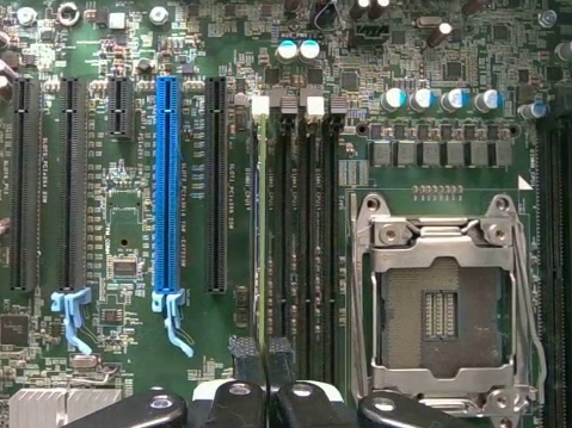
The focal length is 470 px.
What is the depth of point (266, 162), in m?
0.204
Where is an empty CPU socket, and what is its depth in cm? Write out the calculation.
Position in the image: (441, 297)
Edge pixels: (435, 217), (445, 403)
Apparent size = sqrt((445 - 435)**2 + (403 - 217)**2) = 186 px
True size ~ 7.9 cm
Depth = focal length * true size / apparent size = 470 * 7.9 / 186 = 20.0 cm
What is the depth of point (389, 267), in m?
0.196
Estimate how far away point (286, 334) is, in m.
0.200
